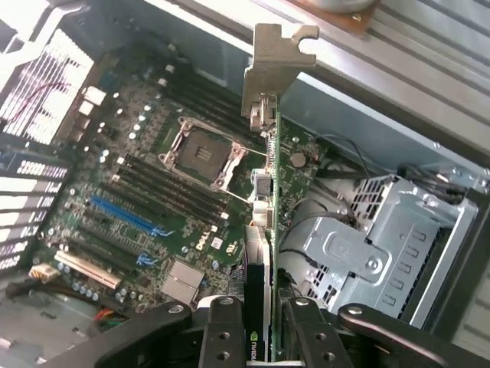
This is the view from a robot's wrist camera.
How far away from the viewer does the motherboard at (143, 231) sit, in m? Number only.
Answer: 0.392
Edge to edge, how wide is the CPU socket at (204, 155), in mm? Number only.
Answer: 87
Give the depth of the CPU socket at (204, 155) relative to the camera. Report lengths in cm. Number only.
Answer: 39.6
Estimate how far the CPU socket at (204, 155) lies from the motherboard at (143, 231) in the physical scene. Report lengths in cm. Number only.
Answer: 12.8
